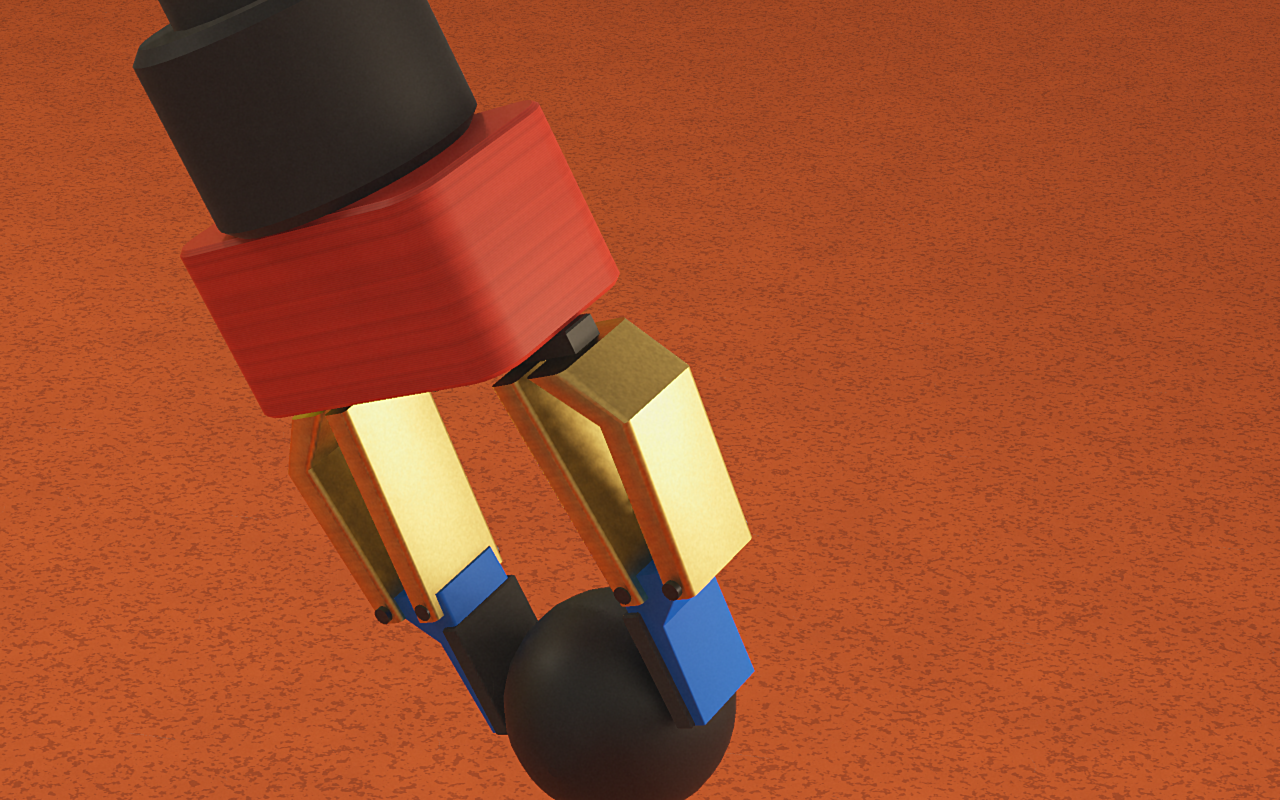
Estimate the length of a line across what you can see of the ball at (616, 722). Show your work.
True size ≈ 5.5 cm
Edge pixels: (521, 642), (697, 790)
Size in the image = sqrt((697 - 521)^2 + (790 - 642)^2) = 230 px
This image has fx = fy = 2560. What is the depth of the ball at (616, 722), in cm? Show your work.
Depth = focal length * true size / size in the image = 2560 * 5.5 / 230 = 61.2 cm
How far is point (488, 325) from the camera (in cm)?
54.8
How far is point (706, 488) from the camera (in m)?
0.573
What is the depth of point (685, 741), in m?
0.601
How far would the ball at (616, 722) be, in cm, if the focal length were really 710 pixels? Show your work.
Depth = focal length * true size / size in the image = 710 * 5.5 / 230 = 17.0 cm
